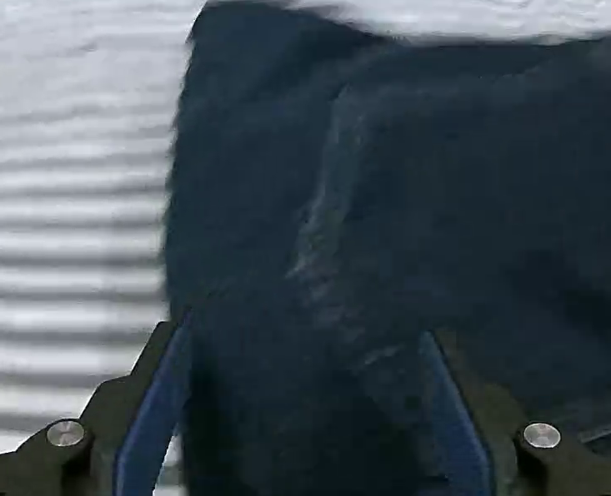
<question>From the camera, how far is the point at (573, 449) (inches)? A rough figure will do. Tell me briefly.</question>
<answer>About 3 inches.</answer>
<question>Hey, which is nearer the camera, the point at (610, 15) or the point at (457, 239)? Tell me briefly.</question>
<answer>Going with the point at (457, 239).</answer>
<question>Work out how far the point at (18, 418) is from the camera's viewpoint. (Unit: inches) A rough figure will do. Tell me briefly.</question>
<answer>7 inches or so.</answer>
<question>What distance separates the point at (280, 201) from the point at (573, 449) (inches)? A rough figure will do. Tell me briefly.</question>
<answer>Best guess: 6 inches.</answer>
<question>From the camera's point of view, which is nearer: the point at (280, 201) or the point at (102, 47)? Tell me briefly.</question>
<answer>The nearer one is the point at (280, 201).</answer>
